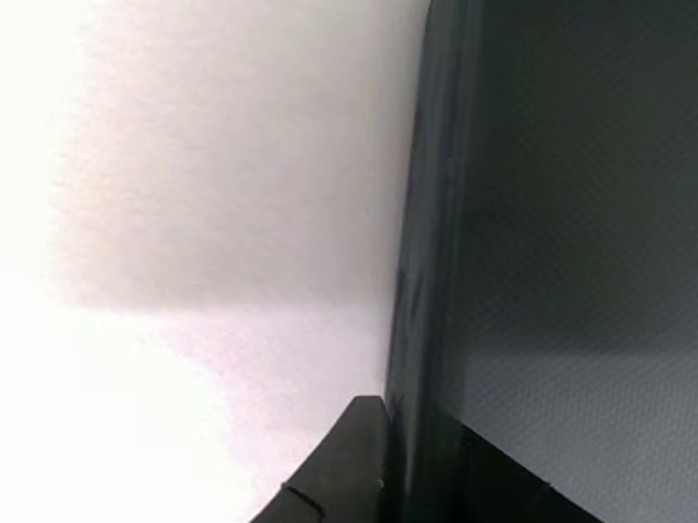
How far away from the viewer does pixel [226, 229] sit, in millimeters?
121 mm
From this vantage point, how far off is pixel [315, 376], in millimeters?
126 mm
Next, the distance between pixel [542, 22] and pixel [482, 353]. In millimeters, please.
58 mm
